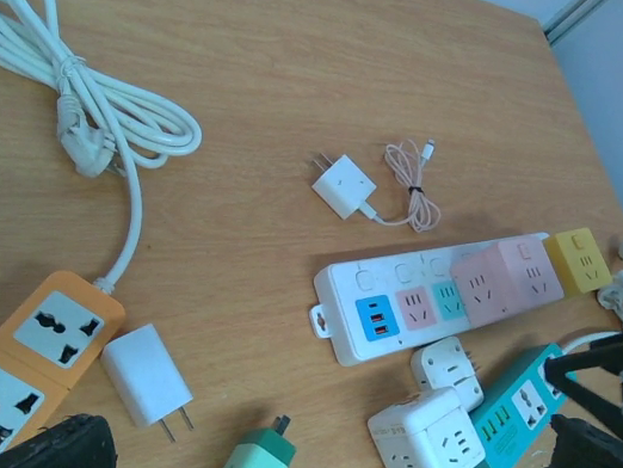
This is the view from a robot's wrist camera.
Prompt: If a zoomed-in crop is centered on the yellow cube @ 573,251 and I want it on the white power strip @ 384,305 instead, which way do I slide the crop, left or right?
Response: left

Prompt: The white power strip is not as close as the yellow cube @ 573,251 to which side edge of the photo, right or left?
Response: right

